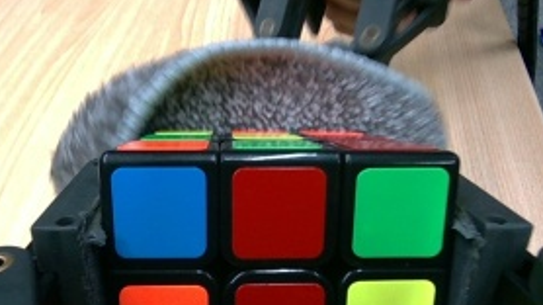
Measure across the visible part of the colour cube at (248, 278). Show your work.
Actual size ≈ 6.2 cm
Opposite edges: (104, 278), (448, 278)
Apparent size = 448 - 104 = 344 px
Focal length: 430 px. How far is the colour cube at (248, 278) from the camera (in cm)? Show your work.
Depth = focal length * actual size / apparent size = 430 * 6.2 / 344 = 7.8 cm
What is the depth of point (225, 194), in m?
0.072
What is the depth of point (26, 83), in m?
0.362
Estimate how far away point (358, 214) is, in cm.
7.4
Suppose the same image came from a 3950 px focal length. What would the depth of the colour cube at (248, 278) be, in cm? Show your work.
Depth = focal length * actual size / apparent size = 3950 * 6.2 / 344 = 71.2 cm
